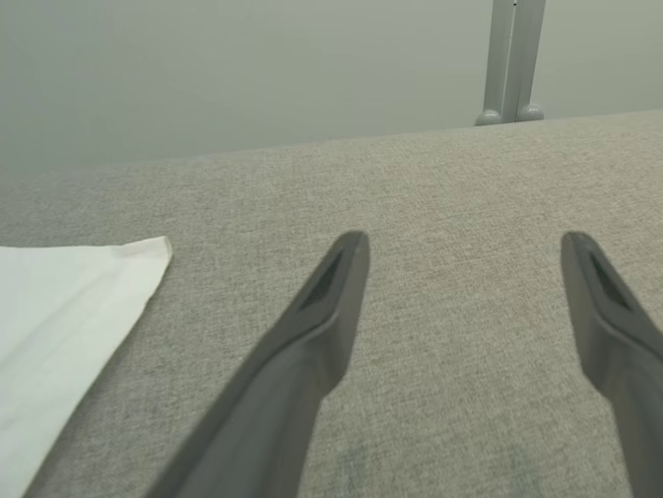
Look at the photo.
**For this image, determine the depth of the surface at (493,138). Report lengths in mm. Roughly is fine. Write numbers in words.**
three hundred fourteen millimetres

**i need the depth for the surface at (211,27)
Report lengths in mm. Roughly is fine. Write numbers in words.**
five hundred fifty-two millimetres

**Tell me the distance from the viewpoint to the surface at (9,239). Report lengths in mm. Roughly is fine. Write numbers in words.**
two hundred fifty-six millimetres

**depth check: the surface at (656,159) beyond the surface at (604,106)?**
no

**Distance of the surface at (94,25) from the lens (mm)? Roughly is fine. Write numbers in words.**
five hundred forty millimetres

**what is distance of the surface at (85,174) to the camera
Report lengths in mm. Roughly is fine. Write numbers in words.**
three hundred thirteen millimetres

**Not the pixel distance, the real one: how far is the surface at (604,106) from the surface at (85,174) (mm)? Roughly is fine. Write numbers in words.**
six hundred eighty-three millimetres

